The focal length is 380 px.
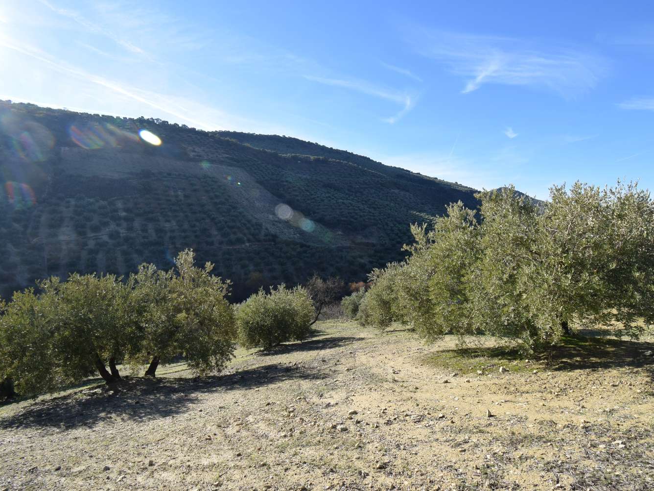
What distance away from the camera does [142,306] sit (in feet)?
46.3

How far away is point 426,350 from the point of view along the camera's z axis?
48.1 ft

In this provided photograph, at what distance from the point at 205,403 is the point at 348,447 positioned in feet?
19.2

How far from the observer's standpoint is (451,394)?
840 centimetres

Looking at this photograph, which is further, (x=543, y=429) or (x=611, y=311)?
(x=611, y=311)

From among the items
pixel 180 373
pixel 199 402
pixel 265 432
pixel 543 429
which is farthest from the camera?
pixel 180 373

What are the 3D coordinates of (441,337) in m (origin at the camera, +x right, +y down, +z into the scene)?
(4.64, 3.70, 15.18)

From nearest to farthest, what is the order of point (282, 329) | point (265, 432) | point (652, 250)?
point (265, 432), point (652, 250), point (282, 329)

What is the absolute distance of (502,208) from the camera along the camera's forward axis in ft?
39.6

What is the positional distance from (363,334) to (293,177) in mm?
54929

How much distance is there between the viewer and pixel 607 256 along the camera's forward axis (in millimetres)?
8457

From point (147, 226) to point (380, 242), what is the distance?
31224 mm

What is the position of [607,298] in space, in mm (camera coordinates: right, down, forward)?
(6282, 1188, 8297)

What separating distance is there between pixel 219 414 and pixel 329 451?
404 cm

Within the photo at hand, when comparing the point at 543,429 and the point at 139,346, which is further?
the point at 139,346

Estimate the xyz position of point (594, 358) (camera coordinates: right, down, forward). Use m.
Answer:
(6.92, 2.92, 9.63)

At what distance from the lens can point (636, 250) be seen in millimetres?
8511

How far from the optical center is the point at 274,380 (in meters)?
12.7

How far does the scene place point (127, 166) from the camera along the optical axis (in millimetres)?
61368

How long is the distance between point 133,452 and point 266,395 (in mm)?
3886

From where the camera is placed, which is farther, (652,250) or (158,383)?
(158,383)

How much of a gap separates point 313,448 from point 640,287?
24.5 ft

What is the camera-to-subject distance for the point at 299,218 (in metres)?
60.6
